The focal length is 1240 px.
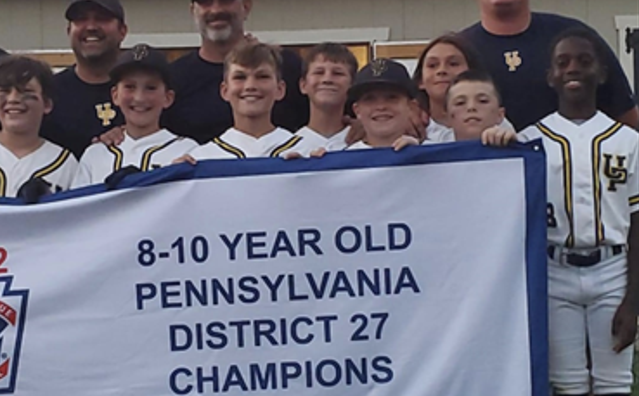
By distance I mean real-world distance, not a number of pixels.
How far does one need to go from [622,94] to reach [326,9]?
129 centimetres

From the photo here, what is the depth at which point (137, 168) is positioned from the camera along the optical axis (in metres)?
4.71

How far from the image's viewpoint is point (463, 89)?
15.7ft

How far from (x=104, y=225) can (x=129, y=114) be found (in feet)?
1.65

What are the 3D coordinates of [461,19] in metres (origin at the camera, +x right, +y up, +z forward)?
(0.62, 0.78, 5.43)

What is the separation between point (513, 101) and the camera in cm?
491

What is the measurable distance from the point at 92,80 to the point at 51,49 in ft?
1.47

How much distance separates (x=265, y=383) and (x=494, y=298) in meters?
0.89

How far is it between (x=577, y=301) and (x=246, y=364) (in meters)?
1.27

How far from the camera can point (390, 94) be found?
15.3 ft

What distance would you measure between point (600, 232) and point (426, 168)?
72 centimetres

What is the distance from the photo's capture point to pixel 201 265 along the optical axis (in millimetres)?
4560

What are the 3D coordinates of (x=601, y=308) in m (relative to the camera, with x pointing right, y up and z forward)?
(1.06, -0.41, 4.81)

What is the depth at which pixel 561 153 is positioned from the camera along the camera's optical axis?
4791 millimetres

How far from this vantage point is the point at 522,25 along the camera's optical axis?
16.4ft

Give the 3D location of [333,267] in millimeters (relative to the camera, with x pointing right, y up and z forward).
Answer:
(50, -254, 4606)

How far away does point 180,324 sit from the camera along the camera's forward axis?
4.58m

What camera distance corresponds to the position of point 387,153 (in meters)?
4.59
